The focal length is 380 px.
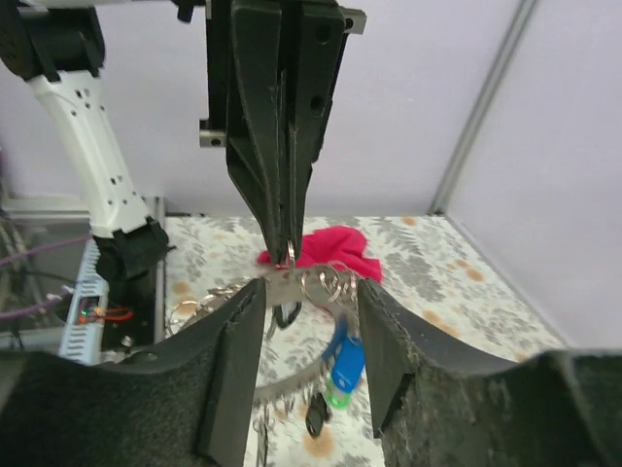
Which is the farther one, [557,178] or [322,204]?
[322,204]

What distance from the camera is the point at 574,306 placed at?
727 millimetres

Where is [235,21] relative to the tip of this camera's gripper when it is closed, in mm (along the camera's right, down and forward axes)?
(-33, -111, 13)

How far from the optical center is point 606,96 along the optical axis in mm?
661

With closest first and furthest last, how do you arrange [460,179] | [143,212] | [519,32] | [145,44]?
1. [143,212]
2. [145,44]
3. [519,32]
4. [460,179]

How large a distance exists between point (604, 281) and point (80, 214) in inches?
39.19

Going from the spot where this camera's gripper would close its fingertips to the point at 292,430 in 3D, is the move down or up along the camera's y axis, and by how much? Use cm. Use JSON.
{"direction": "down", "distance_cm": 22.8}

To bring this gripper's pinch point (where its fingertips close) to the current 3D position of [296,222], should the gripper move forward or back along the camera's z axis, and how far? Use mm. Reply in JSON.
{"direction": "forward", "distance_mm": 50}

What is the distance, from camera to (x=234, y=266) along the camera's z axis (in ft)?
2.33

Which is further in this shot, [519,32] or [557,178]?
[519,32]

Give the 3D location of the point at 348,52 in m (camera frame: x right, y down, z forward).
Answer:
(0.068, -0.372, 0.759)

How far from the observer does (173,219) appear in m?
0.79

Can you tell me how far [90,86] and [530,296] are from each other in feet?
2.87

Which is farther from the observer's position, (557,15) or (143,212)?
(557,15)

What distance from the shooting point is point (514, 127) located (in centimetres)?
84.4

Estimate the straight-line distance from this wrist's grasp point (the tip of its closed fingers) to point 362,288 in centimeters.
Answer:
2.6

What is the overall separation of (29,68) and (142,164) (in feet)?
1.28

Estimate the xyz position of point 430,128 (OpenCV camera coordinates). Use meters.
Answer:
(0.282, -0.266, 0.926)

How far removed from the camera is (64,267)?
64.4 centimetres

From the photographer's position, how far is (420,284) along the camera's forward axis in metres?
0.77

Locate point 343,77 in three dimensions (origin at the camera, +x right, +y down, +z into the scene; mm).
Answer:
(60, -333, 788)

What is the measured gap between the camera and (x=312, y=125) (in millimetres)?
193

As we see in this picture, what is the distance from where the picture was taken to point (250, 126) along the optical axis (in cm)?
18.6

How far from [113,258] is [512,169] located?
0.82 meters

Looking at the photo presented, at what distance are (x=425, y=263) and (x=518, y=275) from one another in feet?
0.71

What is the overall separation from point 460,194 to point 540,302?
0.35 metres

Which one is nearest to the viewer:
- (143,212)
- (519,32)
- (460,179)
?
(143,212)
